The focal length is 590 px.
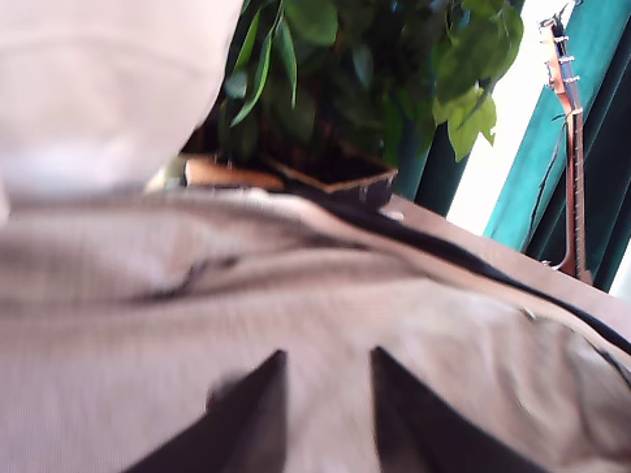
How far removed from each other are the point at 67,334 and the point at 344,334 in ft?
0.577

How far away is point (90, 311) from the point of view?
1.222 ft

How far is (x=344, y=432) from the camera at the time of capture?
32.4 centimetres

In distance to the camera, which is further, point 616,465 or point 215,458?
point 616,465

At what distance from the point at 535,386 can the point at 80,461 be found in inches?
10.54

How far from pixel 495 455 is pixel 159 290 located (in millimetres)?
338

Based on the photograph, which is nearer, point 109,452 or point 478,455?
point 478,455

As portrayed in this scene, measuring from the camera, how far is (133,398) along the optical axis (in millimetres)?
329

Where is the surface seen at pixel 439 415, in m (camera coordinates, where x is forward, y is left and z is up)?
(0.098, -0.020, -0.029)

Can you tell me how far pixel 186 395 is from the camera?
338 millimetres

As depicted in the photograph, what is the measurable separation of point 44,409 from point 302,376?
0.145 metres

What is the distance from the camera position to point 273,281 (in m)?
0.430

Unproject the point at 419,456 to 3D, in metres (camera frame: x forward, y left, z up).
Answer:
(0.089, -0.016, -0.033)

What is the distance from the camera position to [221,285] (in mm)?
417

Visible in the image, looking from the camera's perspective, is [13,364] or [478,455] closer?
[478,455]

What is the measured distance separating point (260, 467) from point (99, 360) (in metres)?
0.275

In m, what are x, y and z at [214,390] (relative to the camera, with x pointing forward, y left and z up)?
(0.343, 0.059, -0.090)

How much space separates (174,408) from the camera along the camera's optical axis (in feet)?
1.075

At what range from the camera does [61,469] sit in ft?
0.930

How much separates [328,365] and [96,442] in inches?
5.56

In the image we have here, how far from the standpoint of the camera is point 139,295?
0.389 m
